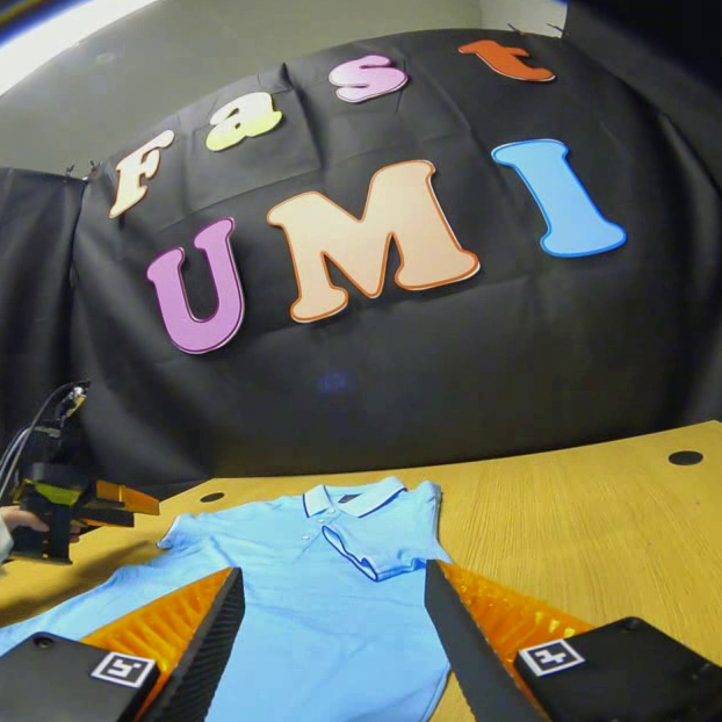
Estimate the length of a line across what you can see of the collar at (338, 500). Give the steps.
Physical span ≈ 14.8 cm
Opposite edges: (303, 504), (395, 494)
Span in the image = √((395 − 303)² + (504 − 494)²) = 93 px
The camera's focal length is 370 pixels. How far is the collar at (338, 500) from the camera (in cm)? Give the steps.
Depth = focal length × physical span ÷ span in the image = 370 × 14.8 ÷ 93 = 58.9 cm
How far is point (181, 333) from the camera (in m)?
0.811
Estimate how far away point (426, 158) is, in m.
0.550
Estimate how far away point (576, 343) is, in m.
0.518
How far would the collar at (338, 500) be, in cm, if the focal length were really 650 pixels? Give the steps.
Depth = focal length × physical span ÷ span in the image = 650 × 14.8 ÷ 93 = 103.4 cm
